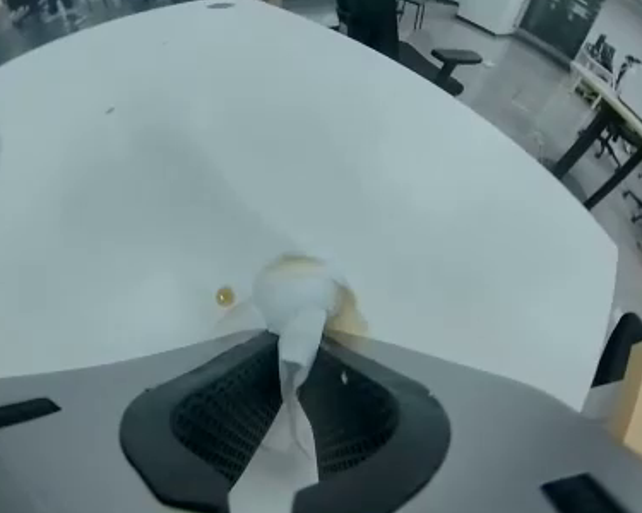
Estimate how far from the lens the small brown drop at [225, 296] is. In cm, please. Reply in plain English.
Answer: It's roughly 12.2 cm from the lens.
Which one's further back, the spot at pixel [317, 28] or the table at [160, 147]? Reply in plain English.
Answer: That's the spot at pixel [317, 28].
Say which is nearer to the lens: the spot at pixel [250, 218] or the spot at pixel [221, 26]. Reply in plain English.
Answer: The spot at pixel [250, 218] is the nearer one.
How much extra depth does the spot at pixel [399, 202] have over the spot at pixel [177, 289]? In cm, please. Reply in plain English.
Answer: Just about 4.7 cm.
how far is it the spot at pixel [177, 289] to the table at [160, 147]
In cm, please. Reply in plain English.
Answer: Roughly 11.0 cm.
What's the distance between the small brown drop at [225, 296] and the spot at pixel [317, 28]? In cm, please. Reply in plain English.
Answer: I'd say 41.1 cm.
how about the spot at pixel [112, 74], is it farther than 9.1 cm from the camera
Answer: Yep.
